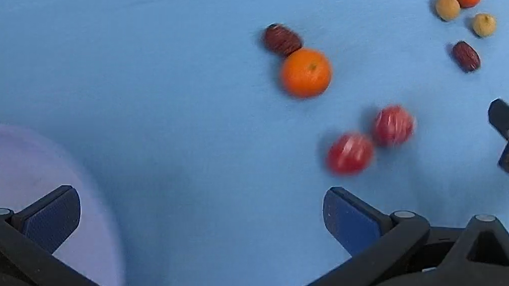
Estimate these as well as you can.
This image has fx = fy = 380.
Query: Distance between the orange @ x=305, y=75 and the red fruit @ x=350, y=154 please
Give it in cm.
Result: I'd say 6.7 centimetres.
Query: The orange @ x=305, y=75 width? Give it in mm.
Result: It measures about 39 millimetres.
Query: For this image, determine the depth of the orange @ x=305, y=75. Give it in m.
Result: Maybe 0.269 metres.
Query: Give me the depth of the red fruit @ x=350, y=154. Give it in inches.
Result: 9.8 inches.
